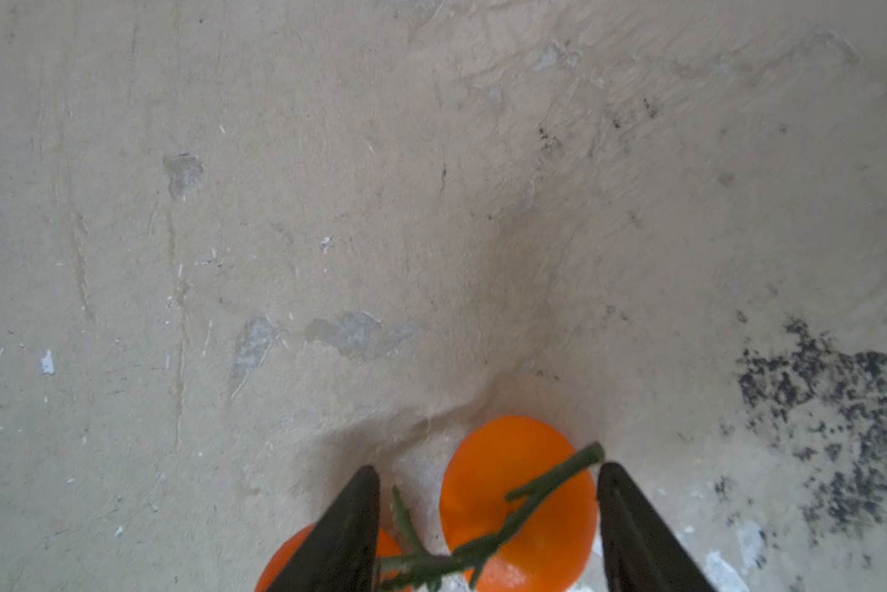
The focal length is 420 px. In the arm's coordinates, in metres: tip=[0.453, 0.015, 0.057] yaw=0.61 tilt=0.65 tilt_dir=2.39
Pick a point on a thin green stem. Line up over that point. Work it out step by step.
Thin green stem: pixel (471, 553)
Spot straight below the gripper: (490, 466)
Offset right in the picture ≈ -0.003 m
Offset up in the picture ≈ -0.015 m
Picture right, in the arm's axes = (cos(yaw), sin(yaw)) = (cos(0.61), sin(0.61)) = (0.820, 0.573)
Picture up, in the arm's axes = (-sin(yaw), cos(yaw)) = (-0.573, 0.820)
Move = offset right × picture right + offset up × picture up = -0.003 × (0.820, 0.573) + (-0.015) × (-0.573, 0.820) = (0.006, -0.014) m
Goal = tip + move = (0.453, 0.015) + (0.006, -0.014) = (0.459, 0.001) m
Distance to move = √(0.006² + (-0.014)²) = 0.015 m
Lined up before the move (within 0.02 m)? 0.015 < 0.02, so yes
